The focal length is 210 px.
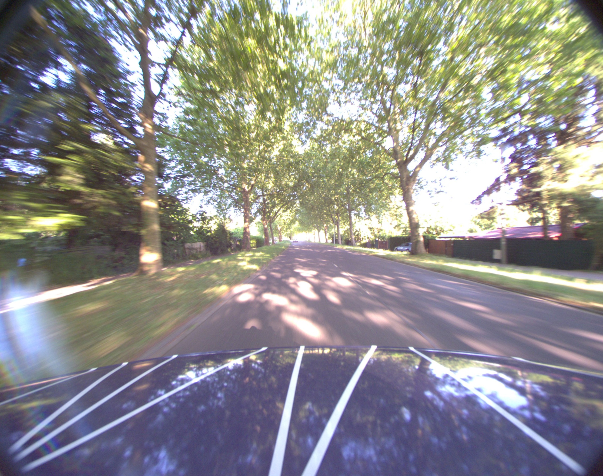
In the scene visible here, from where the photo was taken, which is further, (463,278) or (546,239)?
(546,239)

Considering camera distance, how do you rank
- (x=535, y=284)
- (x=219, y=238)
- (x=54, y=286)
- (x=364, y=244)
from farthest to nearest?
(x=364, y=244) → (x=219, y=238) → (x=54, y=286) → (x=535, y=284)

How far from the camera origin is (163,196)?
40.5ft

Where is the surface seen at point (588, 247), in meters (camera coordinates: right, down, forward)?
(14.25, 0.37, 10.57)

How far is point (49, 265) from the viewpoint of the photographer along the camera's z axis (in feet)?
32.4

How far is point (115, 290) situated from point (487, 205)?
22475 millimetres

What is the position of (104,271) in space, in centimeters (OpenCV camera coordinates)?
(-1101, 175, 1177)

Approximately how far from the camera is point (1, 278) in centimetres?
757

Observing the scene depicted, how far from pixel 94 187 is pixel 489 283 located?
14290 mm

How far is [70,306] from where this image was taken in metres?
4.76

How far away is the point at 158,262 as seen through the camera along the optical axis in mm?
7979

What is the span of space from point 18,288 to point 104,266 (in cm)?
354

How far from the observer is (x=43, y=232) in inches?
225

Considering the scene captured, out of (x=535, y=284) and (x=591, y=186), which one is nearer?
(x=535, y=284)

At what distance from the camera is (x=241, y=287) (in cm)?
710

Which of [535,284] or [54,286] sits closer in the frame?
[535,284]

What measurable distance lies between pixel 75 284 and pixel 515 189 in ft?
86.4

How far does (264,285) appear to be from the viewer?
24.5 ft

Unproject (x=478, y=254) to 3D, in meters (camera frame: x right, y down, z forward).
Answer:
(14.25, 1.14, 17.16)

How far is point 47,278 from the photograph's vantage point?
8953 mm

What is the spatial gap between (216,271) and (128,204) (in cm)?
401

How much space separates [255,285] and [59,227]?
5.30 metres

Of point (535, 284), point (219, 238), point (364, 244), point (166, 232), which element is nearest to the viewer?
point (535, 284)
